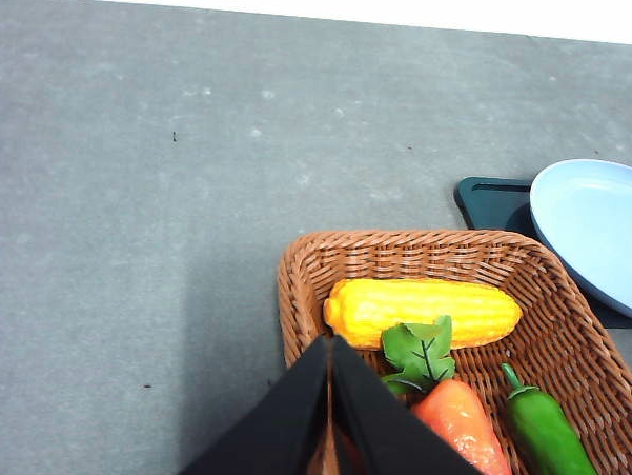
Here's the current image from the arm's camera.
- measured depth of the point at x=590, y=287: 37.1 cm
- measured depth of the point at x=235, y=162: 45.3 cm
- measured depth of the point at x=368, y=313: 28.5 cm
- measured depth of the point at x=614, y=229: 45.6 cm
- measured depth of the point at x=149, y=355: 31.3 cm
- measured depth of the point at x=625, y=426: 26.3 cm
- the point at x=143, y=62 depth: 54.8 cm
